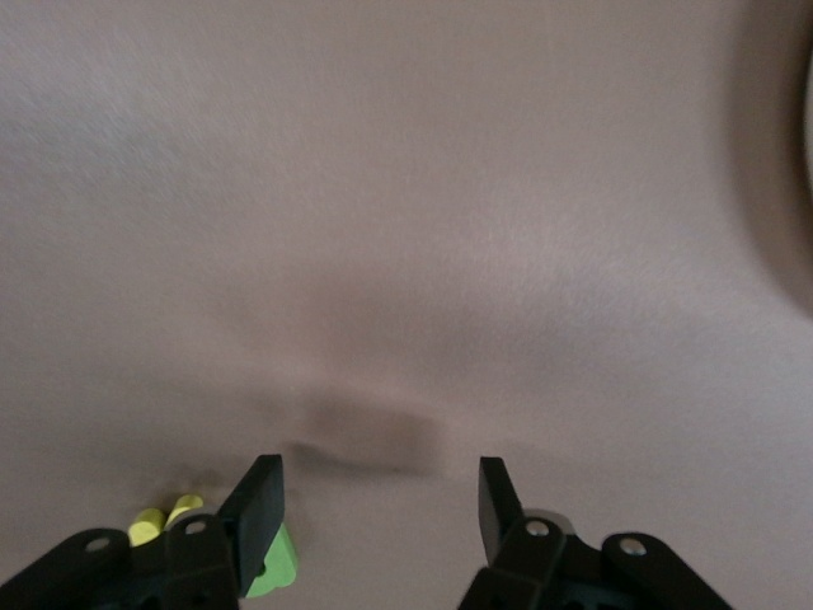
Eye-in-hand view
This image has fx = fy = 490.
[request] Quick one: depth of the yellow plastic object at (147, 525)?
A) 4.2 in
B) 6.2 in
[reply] B) 6.2 in
